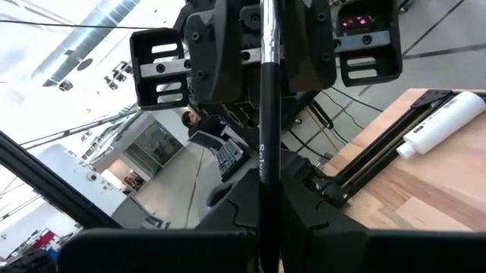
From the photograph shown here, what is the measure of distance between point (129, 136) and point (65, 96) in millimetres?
1179

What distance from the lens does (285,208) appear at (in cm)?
7.9

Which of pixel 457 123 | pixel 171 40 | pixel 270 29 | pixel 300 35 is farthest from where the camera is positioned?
pixel 457 123

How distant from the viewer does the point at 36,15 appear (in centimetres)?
289.0

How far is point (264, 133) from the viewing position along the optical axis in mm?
91

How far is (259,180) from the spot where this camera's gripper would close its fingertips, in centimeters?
1.9

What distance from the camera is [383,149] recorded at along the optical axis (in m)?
0.579

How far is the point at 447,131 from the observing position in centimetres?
46.3

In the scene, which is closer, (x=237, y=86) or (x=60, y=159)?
(x=237, y=86)

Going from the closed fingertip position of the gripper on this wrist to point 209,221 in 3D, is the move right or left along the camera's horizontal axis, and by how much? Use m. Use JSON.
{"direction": "left", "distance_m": 0.019}

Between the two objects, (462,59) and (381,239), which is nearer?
(381,239)

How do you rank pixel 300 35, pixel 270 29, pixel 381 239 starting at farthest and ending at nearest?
pixel 300 35 > pixel 270 29 > pixel 381 239

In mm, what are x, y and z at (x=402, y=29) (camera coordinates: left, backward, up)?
(-2169, -3320, 1476)

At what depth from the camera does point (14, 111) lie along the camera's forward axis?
3.075 metres

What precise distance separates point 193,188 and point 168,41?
4.291 meters

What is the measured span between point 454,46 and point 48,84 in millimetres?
4536

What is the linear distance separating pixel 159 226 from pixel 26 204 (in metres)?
2.568

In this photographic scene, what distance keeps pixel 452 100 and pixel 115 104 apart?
4509 mm

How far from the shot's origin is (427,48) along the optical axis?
2539 mm

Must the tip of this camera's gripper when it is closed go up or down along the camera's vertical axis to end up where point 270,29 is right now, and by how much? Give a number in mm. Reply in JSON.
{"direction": "up", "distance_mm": 59}

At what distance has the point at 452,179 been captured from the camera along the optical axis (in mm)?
408

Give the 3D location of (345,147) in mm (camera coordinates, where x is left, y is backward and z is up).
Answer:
(-292, -695, -28)

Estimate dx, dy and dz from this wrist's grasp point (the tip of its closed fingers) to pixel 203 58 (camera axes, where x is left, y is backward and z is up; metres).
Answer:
(0.036, -0.050, 0.069)

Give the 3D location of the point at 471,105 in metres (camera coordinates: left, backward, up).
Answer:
(-0.423, -0.450, 0.059)

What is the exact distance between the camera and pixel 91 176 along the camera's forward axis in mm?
3732

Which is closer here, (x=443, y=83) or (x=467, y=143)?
(x=467, y=143)

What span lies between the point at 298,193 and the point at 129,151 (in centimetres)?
492.4
